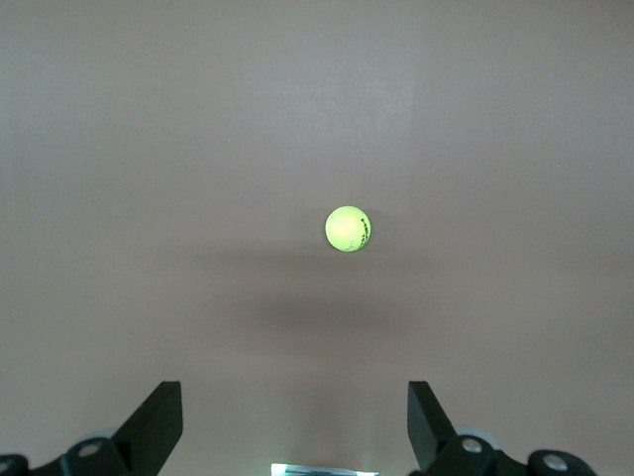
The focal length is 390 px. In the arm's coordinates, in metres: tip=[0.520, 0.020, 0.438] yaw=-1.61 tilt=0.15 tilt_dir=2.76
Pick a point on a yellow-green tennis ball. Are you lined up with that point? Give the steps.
Yellow-green tennis ball: pixel (349, 227)
Spot straight below the gripper: (327, 220)
Offset right in the image ≈ 0.032 m
Offset up in the image ≈ -0.008 m
Image right, in the arm's axes = (cos(yaw), sin(yaw)) = (cos(-1.61), sin(-1.61)) = (-0.039, -0.999)
Image up, in the arm's axes = (-sin(yaw), cos(yaw)) = (0.999, -0.039)
Move = offset right · image right + offset up · image up = 0.032 · (-0.039, -0.999) + (-0.008) · (0.999, -0.039) = (-0.009, -0.032) m
Target = tip + move = (0.520, 0.020) + (-0.009, -0.032) = (0.511, -0.012) m
Distance to move = √((-0.009)² + (-0.032)²) = 0.033 m
Lined up (within 0.02 m)? 0.033 ≥ 0.02, so no
